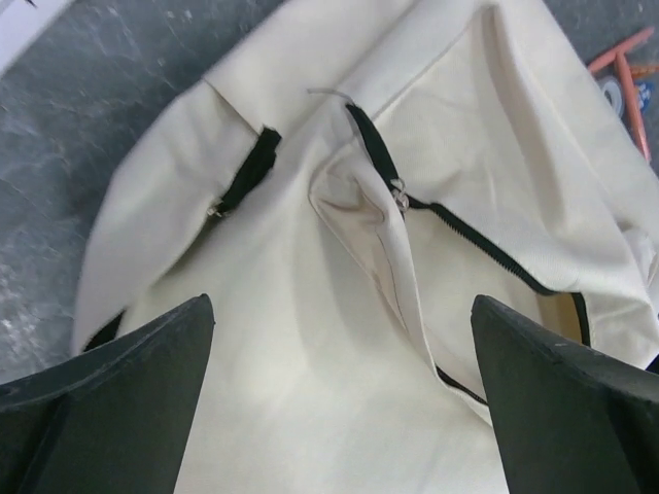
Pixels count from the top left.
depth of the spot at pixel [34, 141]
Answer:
around 23.6 centimetres
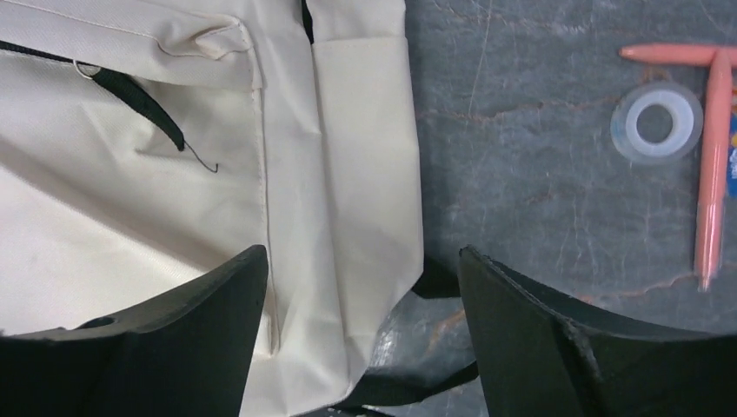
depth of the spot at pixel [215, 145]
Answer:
around 19.0 centimetres
